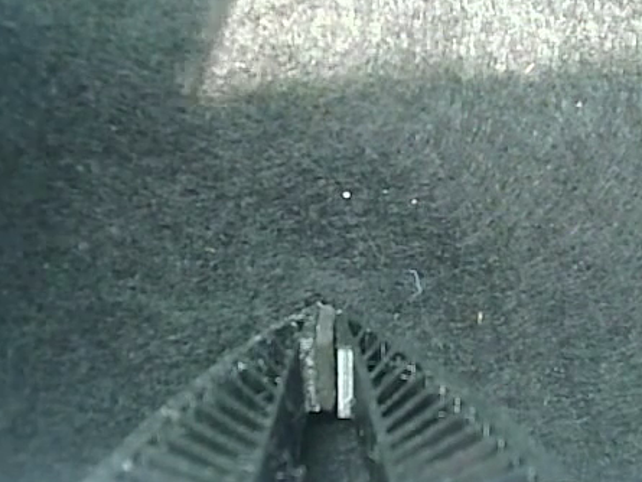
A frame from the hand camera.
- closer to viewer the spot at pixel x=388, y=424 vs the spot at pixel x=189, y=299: the spot at pixel x=388, y=424
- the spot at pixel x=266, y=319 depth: 12.2 centimeters
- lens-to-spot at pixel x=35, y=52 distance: 11.2 centimeters
